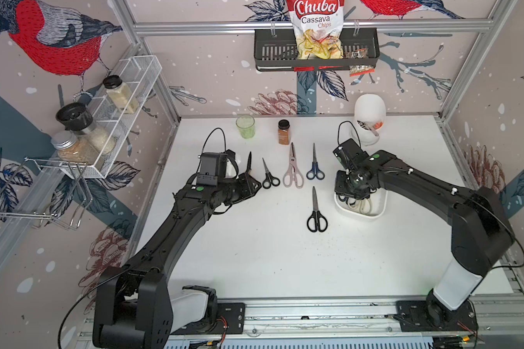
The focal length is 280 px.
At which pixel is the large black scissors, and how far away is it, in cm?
(317, 222), 91.5 cm
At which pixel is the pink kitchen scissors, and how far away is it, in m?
(294, 175), 1.038 m
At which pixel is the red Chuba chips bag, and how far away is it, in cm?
(317, 7), 82.1 cm
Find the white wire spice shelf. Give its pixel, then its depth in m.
(92, 153), 0.648 m
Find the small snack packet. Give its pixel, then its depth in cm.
(355, 69), 91.4 cm
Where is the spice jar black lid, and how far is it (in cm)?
(116, 89), 74.0 cm
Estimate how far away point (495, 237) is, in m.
0.48
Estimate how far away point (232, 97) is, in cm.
121.6
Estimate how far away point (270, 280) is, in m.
0.82
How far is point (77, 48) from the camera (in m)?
0.75
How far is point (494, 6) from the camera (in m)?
0.91
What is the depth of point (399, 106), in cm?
125.3
